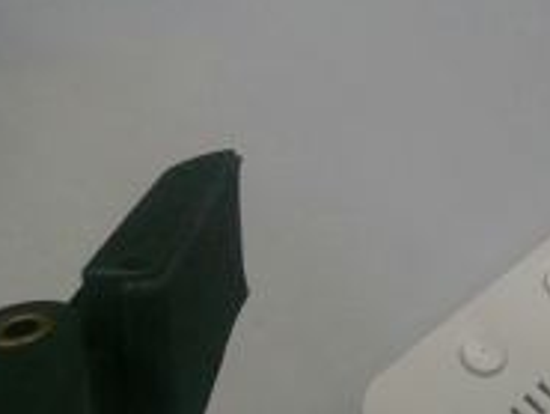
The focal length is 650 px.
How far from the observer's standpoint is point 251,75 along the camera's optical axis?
0.363 meters

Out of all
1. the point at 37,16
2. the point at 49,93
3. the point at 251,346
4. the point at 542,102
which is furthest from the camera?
the point at 37,16

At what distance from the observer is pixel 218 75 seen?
1.198 ft

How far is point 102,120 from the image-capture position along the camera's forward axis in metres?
0.348

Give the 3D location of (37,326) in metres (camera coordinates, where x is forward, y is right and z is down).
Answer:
(0.070, -0.024, 0.012)

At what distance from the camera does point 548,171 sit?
29.6 cm

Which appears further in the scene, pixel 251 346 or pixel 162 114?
pixel 162 114

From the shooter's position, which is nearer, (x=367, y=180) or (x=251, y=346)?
(x=251, y=346)

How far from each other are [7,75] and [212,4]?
0.128 metres

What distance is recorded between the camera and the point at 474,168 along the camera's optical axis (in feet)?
0.989

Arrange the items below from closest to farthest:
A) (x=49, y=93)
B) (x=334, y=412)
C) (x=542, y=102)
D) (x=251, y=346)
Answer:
(x=334, y=412), (x=251, y=346), (x=542, y=102), (x=49, y=93)

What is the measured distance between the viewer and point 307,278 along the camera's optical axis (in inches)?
10.71

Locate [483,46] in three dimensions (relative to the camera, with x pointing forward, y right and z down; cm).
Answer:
(36.4, 12.3, -9.4)

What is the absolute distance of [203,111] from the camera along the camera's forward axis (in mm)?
346

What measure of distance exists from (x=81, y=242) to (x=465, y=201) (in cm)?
17.1

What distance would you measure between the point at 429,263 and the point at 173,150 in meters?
0.139

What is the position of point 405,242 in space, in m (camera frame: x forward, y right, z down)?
(0.278, 0.057, 0.015)

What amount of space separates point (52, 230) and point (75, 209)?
0.046ft

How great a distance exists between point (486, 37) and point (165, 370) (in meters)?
0.349

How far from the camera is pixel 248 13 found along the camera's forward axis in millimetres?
405

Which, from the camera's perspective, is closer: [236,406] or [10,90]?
[236,406]

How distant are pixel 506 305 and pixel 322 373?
72 millimetres

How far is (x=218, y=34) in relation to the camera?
391 mm
